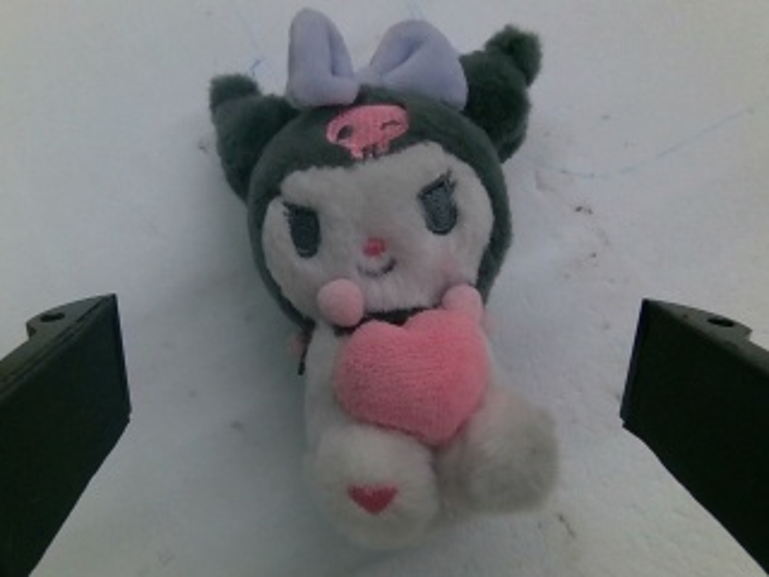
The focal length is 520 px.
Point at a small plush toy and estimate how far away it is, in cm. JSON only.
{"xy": [361, 159], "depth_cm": 10.8}
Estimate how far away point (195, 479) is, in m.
0.15
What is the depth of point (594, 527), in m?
0.14
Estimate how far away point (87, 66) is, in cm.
18.4
